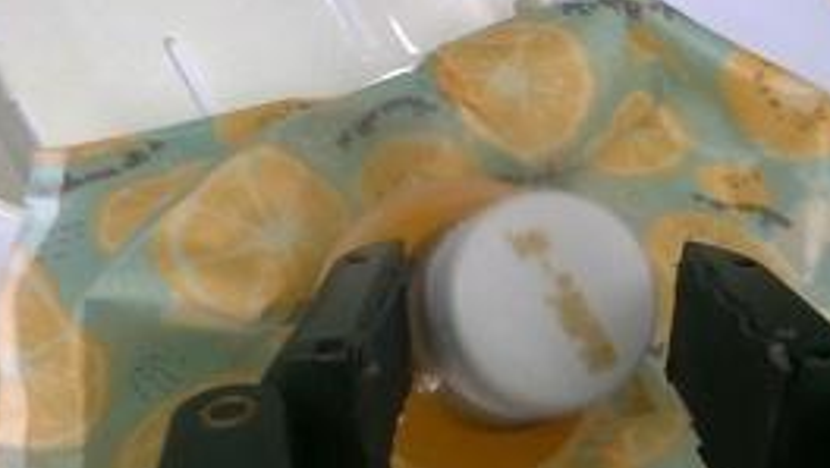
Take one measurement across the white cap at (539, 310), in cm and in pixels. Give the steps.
Physical size ≈ 3.2 cm
Opposite edges: (504, 203), (572, 409)
Apparent size = √((572 - 504)² + (409 - 203)²) = 217 px
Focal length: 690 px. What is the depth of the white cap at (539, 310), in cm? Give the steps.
Distance from the camera = focal length × physical size / apparent size = 690 × 3.2 / 217 = 10.2 cm
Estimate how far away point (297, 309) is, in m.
0.159
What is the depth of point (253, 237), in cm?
15.8
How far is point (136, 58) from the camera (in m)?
0.241
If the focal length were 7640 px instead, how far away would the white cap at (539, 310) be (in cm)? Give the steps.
Distance from the camera = focal length × physical size / apparent size = 7640 × 3.2 / 217 = 112.7 cm
